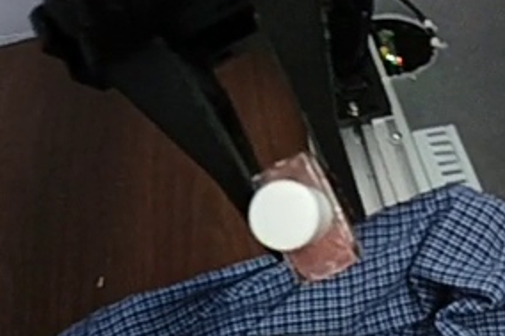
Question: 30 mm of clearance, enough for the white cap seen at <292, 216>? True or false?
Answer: True

